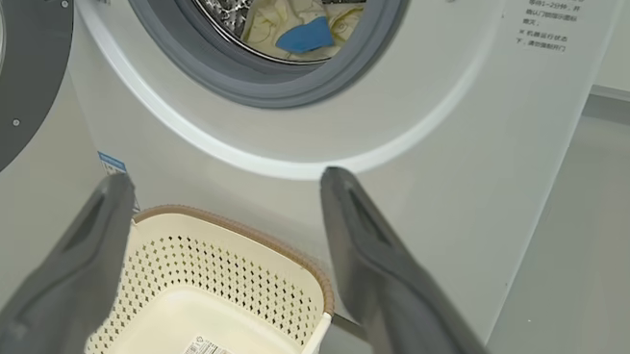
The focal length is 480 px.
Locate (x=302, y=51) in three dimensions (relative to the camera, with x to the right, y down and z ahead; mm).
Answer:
(-16, -161, 611)

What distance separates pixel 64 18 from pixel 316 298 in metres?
0.424

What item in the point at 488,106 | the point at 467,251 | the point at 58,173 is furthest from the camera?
the point at 58,173

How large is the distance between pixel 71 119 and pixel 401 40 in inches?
36.16

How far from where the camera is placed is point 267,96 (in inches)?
19.36

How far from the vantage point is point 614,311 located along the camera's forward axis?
0.704 m

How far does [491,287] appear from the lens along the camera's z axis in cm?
47.5

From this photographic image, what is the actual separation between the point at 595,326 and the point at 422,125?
0.439 metres

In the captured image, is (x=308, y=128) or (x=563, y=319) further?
(x=563, y=319)

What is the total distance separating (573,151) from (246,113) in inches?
27.23

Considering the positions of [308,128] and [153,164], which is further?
[153,164]

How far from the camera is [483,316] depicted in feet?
1.647

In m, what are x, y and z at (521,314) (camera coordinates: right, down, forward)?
(0.262, 0.175, 0.693)

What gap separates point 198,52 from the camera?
0.518m

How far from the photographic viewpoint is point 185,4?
53.5cm

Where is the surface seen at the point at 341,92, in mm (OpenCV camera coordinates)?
(24, -78, 446)

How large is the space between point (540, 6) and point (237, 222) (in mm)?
420

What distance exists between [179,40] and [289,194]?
214 millimetres

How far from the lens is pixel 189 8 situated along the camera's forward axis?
21.29 inches

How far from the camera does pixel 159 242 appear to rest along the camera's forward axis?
640mm

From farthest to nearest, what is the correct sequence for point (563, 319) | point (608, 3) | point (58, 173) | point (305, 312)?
point (58, 173), point (563, 319), point (305, 312), point (608, 3)

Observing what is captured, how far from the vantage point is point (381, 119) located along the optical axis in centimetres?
44.0

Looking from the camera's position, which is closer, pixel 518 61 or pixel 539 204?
pixel 518 61
